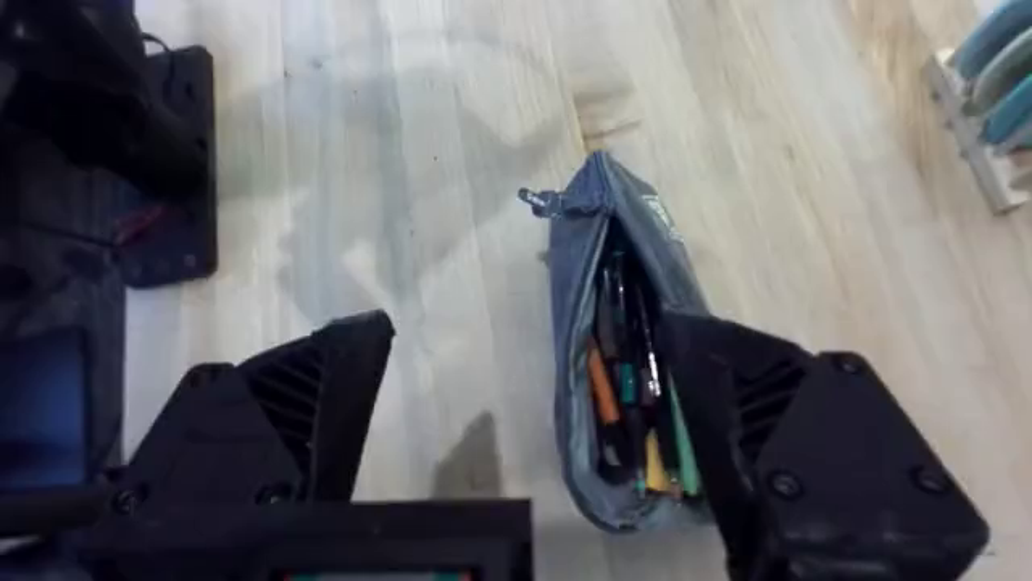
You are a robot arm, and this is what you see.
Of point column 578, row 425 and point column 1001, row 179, point column 1001, row 179 is lower.
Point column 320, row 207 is 0.0 inches above the table.
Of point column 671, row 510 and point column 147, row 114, point column 147, row 114 is higher.
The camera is 15.8 inches above the table.
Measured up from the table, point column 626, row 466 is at 1.2 inches.
